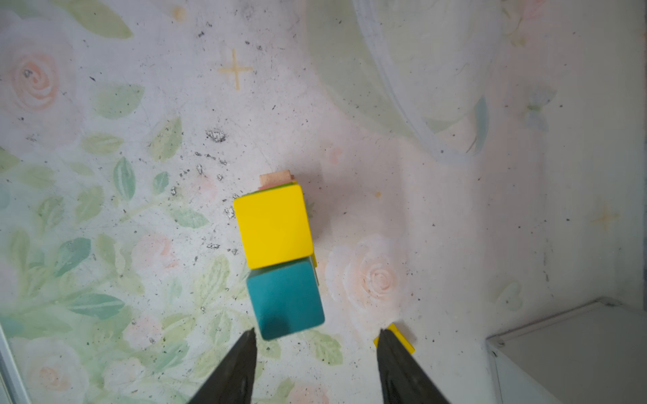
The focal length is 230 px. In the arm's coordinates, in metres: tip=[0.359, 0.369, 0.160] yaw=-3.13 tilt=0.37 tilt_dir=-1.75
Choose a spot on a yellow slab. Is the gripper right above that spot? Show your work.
Yellow slab: pixel (270, 212)
Spot straight below the gripper: (313, 328)
Gap right in the picture ≈ -0.018 m
Gap up in the picture ≈ 0.050 m
Picture right, in the arm's axes = (cos(yaw), sin(yaw)) = (cos(-3.13), sin(-3.13)) = (-1.000, -0.012)
Picture up, in the arm's axes = (-sin(yaw), cos(yaw)) = (0.012, -1.000)
Move = gap right * picture right + gap up * picture up = -0.018 * (-1.000, -0.012) + 0.050 * (0.012, -1.000) = (0.019, -0.050) m
Target = tip + move = (0.359, 0.369) + (0.019, -0.050) = (0.378, 0.319) m
Length of the move = sqrt(0.019^2 + (-0.050)^2) = 0.053 m
Lined up (within 0.02 m)? 0.053 >= 0.02, so no
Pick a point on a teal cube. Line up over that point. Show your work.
Teal cube: pixel (281, 287)
Spot straight below the gripper: (313, 328)
Gap right in the picture ≈ -0.014 m
Gap up in the picture ≈ 0.019 m
Picture right, in the arm's axes = (cos(yaw), sin(yaw)) = (cos(-3.13), sin(-3.13)) = (-1.000, -0.012)
Picture up, in the arm's axes = (-sin(yaw), cos(yaw)) = (0.012, -1.000)
Move = gap right * picture right + gap up * picture up = -0.014 * (-1.000, -0.012) + 0.019 * (0.012, -1.000) = (0.014, -0.019) m
Target = tip + move = (0.359, 0.369) + (0.014, -0.019) = (0.373, 0.350) m
Length of the move = sqrt(0.014^2 + (-0.019)^2) = 0.024 m
Lined up before the move (within 0.02 m)? 0.024 >= 0.02, so no
